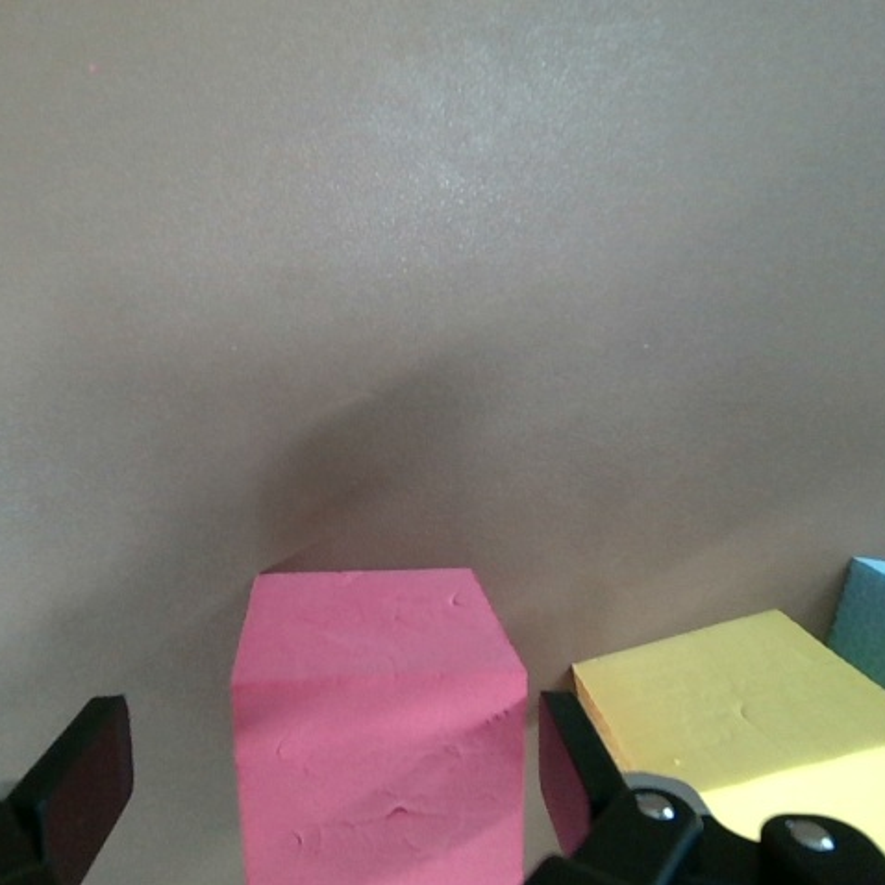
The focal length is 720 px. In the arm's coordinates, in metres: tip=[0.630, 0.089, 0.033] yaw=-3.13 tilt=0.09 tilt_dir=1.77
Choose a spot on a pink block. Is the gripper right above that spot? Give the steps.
Pink block: pixel (380, 680)
Spot straight below the gripper: (335, 708)
Error right in the picture ~ 0.010 m
Error up in the picture ~ 0.020 m
Picture right, in the arm's axes = (cos(yaw), sin(yaw)) = (cos(-3.13), sin(-3.13)) = (-1.000, -0.012)
Picture up, in the arm's axes = (-sin(yaw), cos(yaw)) = (0.012, -1.000)
Move = error right * picture right + error up * picture up = 0.010 * (-1.000, -0.012) + 0.020 * (0.012, -1.000) = (-0.010, -0.020) m
Goal = tip + move = (0.630, 0.089) + (-0.010, -0.020) = (0.620, 0.069) m
Distance to move = sqrt((-0.010)**2 + (-0.020)**2) = 0.022 m
Lined up (within 0.02 m)? 0.022 >= 0.02, so no
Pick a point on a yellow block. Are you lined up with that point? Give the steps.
Yellow block: pixel (745, 711)
Spot straight below the gripper: (335, 708)
Error right in the picture ~ 0.101 m
Error up in the picture ~ -0.009 m
Picture right, in the arm's axes = (cos(yaw), sin(yaw)) = (cos(-3.13), sin(-3.13)) = (-1.000, -0.012)
Picture up, in the arm's axes = (-sin(yaw), cos(yaw)) = (0.012, -1.000)
Move = error right * picture right + error up * picture up = 0.101 * (-1.000, -0.012) + (-0.009) * (0.012, -1.000) = (-0.101, 0.008) m
Goal = tip + move = (0.630, 0.089) + (-0.101, 0.008) = (0.529, 0.097) m
Distance to move = sqrt((-0.101)**2 + 0.008**2) = 0.101 m
Lined up (within 0.02 m)? 0.101 >= 0.02, so no
